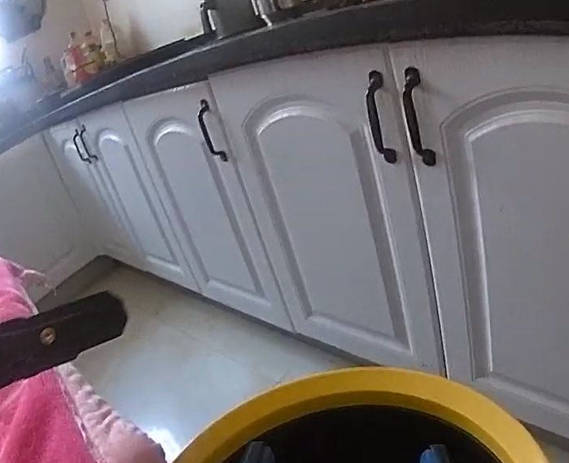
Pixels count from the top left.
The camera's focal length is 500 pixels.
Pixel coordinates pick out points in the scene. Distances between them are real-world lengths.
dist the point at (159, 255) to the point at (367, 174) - 96.8 centimetres
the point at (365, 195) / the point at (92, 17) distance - 213.5 centimetres
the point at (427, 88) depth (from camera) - 55.0 centimetres
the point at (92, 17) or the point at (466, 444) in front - the point at (466, 444)
